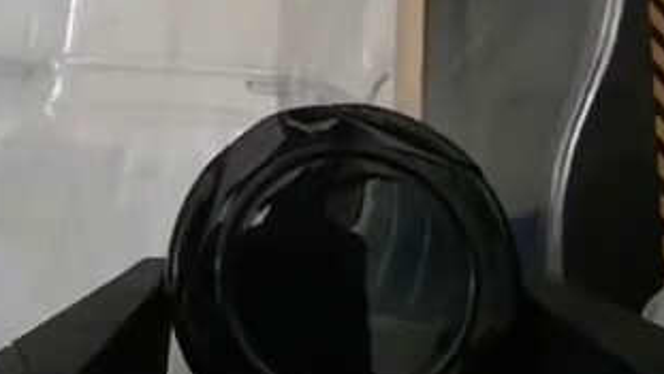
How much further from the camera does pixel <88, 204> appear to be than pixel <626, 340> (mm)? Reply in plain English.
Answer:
Seen from the camera, pixel <88, 204> lies further off than pixel <626, 340> by about 111 mm.
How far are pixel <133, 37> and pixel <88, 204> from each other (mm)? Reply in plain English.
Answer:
The direct distance between pixel <133, 37> and pixel <88, 204> works out to 51 mm.
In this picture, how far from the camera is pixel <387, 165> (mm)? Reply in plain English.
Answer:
Pixel <387, 165> appears at a camera distance of 89 mm.
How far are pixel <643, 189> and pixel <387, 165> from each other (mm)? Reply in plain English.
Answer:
The distance from pixel <643, 189> to pixel <387, 165> is 1138 mm.
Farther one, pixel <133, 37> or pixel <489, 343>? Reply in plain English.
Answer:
Looking at pixel <133, 37> and pixel <489, 343>, the one further back is pixel <133, 37>.
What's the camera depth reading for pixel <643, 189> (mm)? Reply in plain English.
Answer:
The estimated depth of pixel <643, 189> from the camera is 1123 mm.
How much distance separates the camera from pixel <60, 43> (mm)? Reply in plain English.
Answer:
The z-distance from the camera to pixel <60, 43> is 196 mm.
